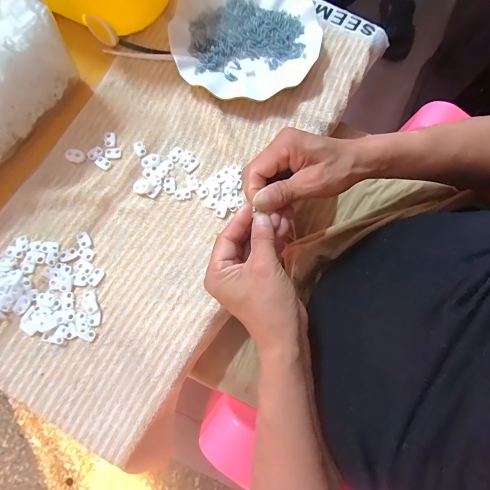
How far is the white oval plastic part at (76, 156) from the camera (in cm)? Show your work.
Edge pixels: (64, 156), (86, 156)
Physical size ≈ 2.5 cm
Apparent size = 86 - 64 = 22 px
Focal length ≈ 300 px
Distance from the camera = focal length * physical size / apparent size = 300 * 2.5 / 22 = 34.1 cm
